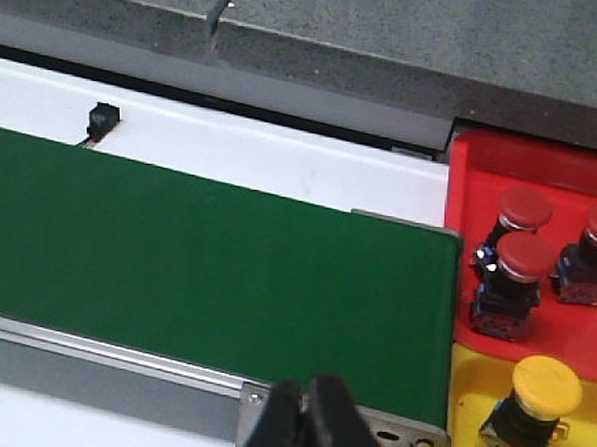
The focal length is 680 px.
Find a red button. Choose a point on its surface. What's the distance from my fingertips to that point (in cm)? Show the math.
Where the fingertips would meet: pixel (319, 432), depth ≈ 11.7 cm
Red button: pixel (524, 206), depth ≈ 47.3 cm
Ahead = object depth - fingertip depth = 47.3 - 11.7 = 35.6 cm
Right of the fingertips ≈ 15.2 cm
Down from the fingertips ≈ -6.0 cm
Distance = √(ahead² + right² + down²) = √(35.6² + 15.2² + (-6.0)²) = 39.2 cm
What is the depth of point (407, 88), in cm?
57.4
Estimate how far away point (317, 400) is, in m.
0.102
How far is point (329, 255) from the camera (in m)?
0.431
